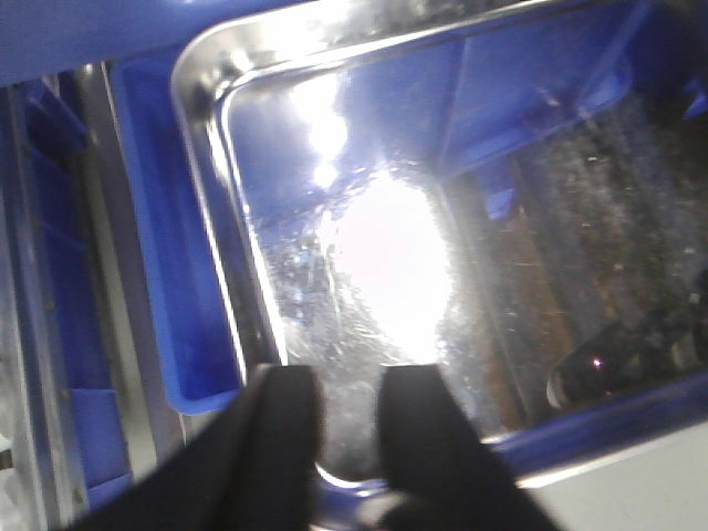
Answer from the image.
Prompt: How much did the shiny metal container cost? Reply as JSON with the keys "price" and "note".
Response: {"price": null, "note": "The photo does not show what it cost."}

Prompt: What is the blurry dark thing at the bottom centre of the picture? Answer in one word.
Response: Gripper

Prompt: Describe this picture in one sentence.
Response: A blurred dark gripper reaches over a shiny metal container with a raised rim, with blue surfaces around it and bright light reflecting off its inside.

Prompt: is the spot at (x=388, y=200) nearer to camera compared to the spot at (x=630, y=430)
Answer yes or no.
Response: no

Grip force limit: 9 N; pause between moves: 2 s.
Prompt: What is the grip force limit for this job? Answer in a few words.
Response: 9 N

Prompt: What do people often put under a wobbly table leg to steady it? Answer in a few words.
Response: A folded piece of paper

